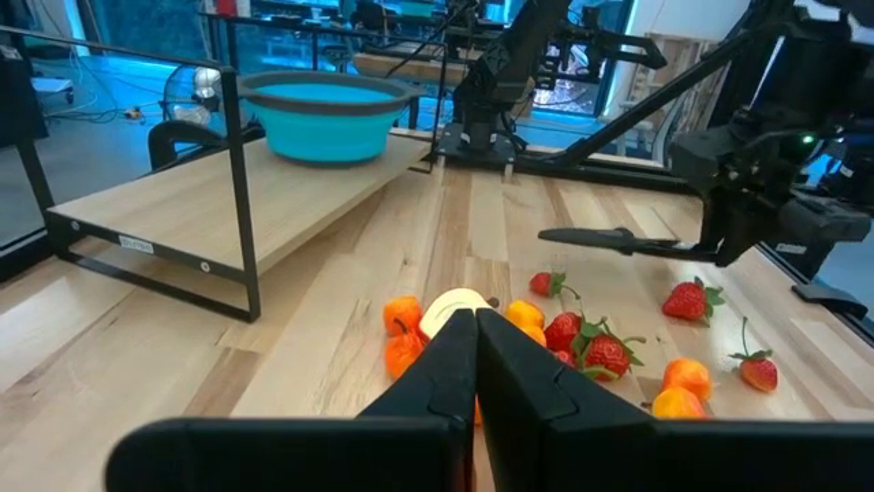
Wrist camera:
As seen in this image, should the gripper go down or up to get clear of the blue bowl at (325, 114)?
down
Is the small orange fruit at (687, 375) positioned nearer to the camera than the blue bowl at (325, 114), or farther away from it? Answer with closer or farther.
closer
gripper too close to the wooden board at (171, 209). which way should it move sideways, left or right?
right
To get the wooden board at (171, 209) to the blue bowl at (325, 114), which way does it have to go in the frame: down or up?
up
